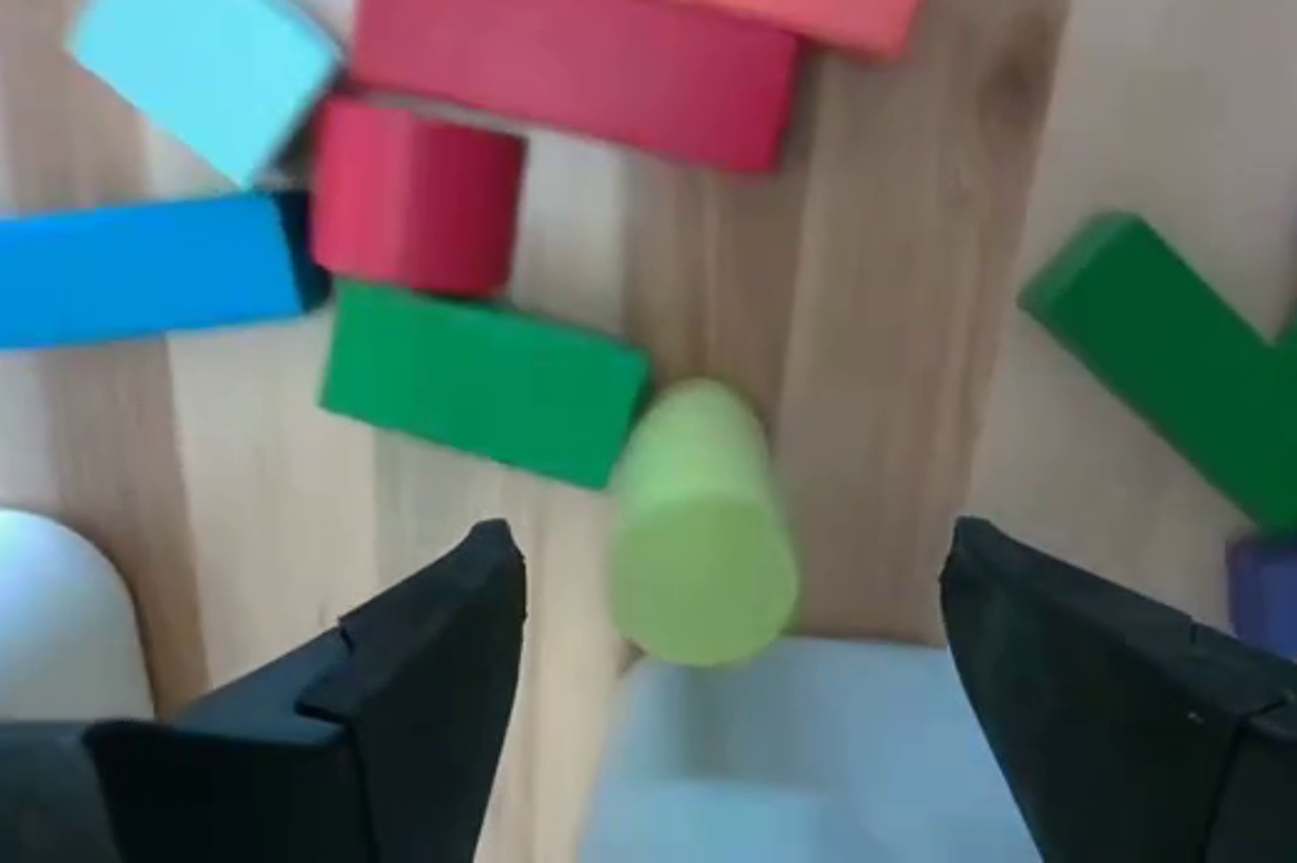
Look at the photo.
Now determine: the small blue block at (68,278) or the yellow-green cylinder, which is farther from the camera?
small blue block
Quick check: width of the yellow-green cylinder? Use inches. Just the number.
1.0
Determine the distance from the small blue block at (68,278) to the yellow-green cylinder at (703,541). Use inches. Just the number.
5.2
